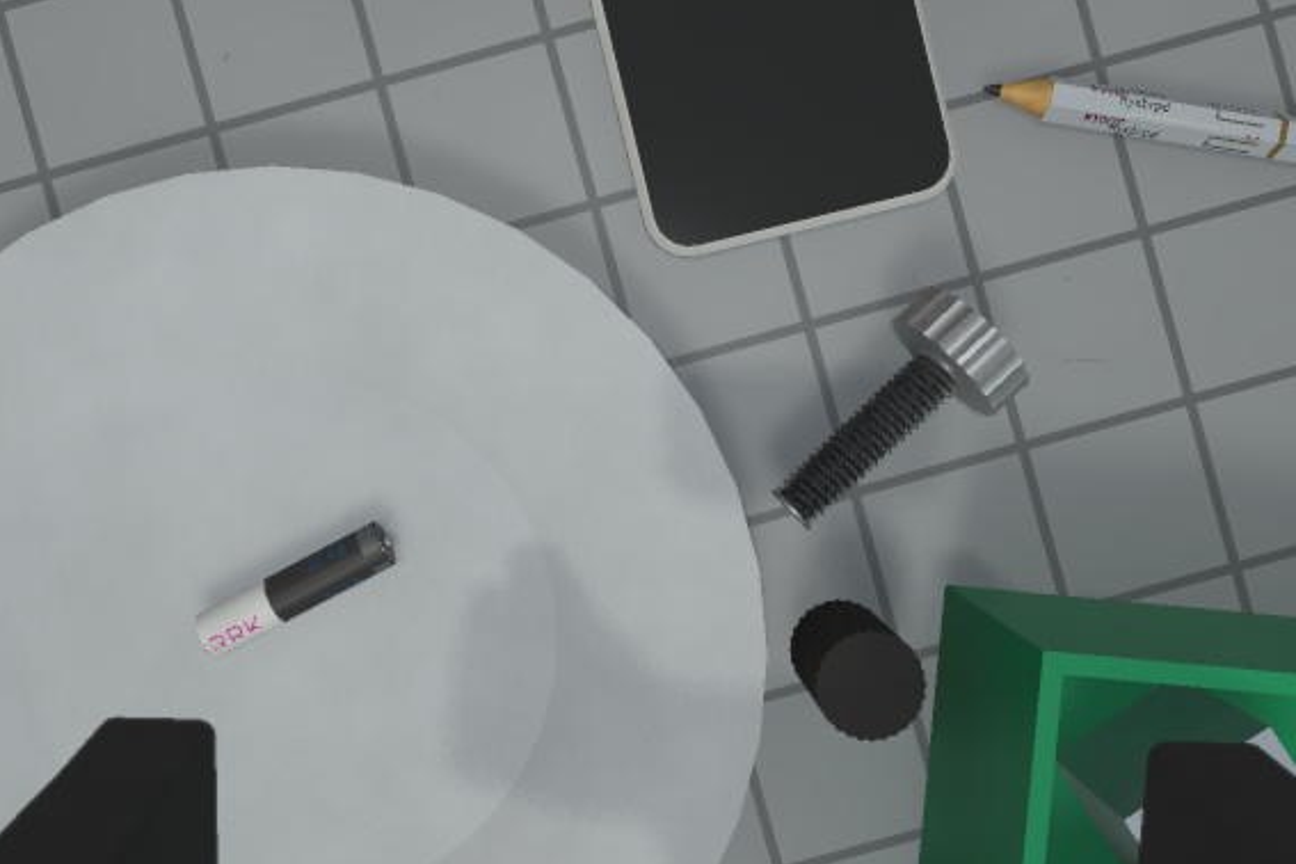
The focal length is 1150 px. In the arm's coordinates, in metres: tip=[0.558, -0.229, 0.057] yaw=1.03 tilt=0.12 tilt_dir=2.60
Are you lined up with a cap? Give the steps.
Cap: at (858, 670)
Where the gripper would land: (607, 527)
Gap right in the image ≈ 0.051 m
Gap up in the image ≈ -0.024 m
Image right, in the arm's axes = (cos(yaw), sin(yaw)) = (cos(1.03), sin(1.03)) = (0.515, 0.857)
Image up, in the arm's axes = (-sin(yaw), cos(yaw)) = (-0.857, 0.515)
Move = gap right × image right + gap up × image up = 0.051 × (0.515, 0.857) + (-0.024) × (-0.857, 0.515) = (0.047, 0.031) m
Goal = tip + move = (0.558, -0.229) + (0.047, 0.031) = (0.605, -0.198) m
Length of the move = √(0.047² + 0.031²) = 0.056 m
Lined up (within 0.02 m)? 0.056 ≥ 0.02, so no
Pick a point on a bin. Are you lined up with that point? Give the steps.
Bin: at (1018, 709)
Where the gripper would land: (607, 527)
Gap right in the image ≈ 0.076 m
Gap up in the image ≈ -0.026 m
Image right, in the arm's axes = (cos(yaw), sin(yaw)) = (cos(1.03), sin(1.03)) = (0.515, 0.857)
Image up, in the arm's axes = (-sin(yaw), cos(yaw)) = (-0.857, 0.515)
Move = gap right × image right + gap up × image up = 0.076 × (0.515, 0.857) + (-0.026) × (-0.857, 0.515) = (0.061, 0.052) m
Goal = tip + move = (0.558, -0.229) + (0.061, 0.052) = (0.619, -0.177) m
Length of the move = √(0.061² + 0.052²) = 0.080 m
Lined up (within 0.02 m)? 0.080 ≥ 0.02, so no
